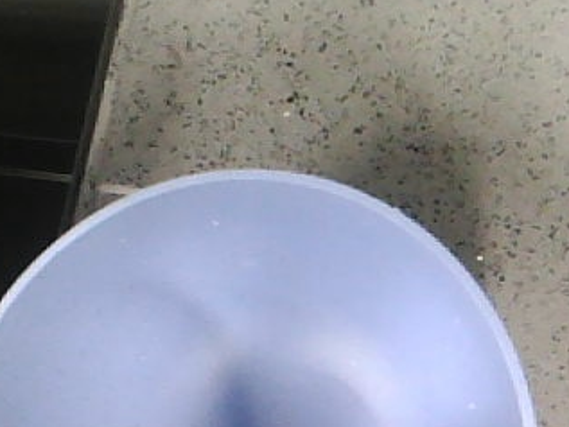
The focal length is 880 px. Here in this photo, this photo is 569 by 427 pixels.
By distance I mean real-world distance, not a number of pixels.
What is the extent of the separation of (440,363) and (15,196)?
0.17 meters

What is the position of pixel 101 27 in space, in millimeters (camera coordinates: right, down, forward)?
(-68, -69, 342)

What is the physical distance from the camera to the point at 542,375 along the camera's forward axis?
0.882 feet

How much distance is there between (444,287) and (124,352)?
102 mm

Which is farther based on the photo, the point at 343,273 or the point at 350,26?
the point at 350,26

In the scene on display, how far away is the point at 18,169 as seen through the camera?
331 mm

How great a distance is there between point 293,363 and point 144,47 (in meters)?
0.14

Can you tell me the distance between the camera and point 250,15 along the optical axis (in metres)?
0.33

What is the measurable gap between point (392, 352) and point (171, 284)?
68mm

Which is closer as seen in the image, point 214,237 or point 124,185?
point 214,237

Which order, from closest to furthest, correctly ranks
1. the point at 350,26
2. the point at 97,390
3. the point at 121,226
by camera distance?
the point at 121,226, the point at 97,390, the point at 350,26

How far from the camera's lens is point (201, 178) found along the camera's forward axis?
0.771 ft

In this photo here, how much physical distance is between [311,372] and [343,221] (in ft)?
0.20

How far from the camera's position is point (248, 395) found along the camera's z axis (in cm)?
27.5

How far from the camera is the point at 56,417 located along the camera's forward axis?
0.854 ft

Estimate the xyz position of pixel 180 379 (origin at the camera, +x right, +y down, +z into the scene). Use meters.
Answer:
(-0.033, 0.052, 0.276)

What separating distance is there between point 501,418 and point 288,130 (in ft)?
0.47

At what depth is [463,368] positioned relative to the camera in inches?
8.81

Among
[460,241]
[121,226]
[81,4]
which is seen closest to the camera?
[121,226]

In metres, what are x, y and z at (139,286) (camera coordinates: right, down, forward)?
(-0.041, 0.021, 0.255)

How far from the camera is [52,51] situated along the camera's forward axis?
344mm

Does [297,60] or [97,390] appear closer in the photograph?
[97,390]

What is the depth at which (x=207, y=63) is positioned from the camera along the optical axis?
1.088ft
